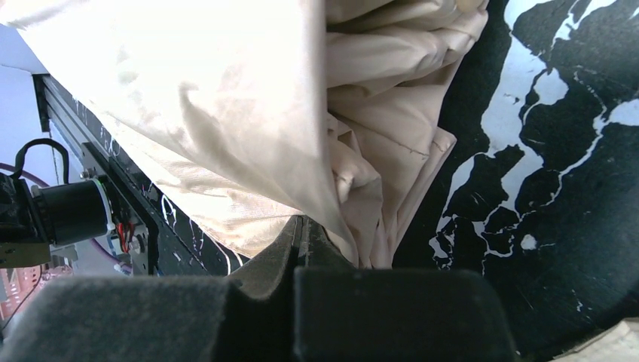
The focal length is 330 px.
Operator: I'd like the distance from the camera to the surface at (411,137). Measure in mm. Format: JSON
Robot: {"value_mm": 102}
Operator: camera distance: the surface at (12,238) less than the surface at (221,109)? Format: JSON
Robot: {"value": false}
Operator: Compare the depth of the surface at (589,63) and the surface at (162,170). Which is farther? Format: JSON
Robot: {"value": "surface at (162,170)"}
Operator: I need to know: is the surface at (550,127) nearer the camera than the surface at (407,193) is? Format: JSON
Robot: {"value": true}
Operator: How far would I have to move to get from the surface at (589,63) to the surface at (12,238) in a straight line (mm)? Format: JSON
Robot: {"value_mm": 393}
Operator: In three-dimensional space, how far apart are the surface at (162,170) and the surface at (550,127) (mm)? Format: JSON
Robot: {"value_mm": 133}
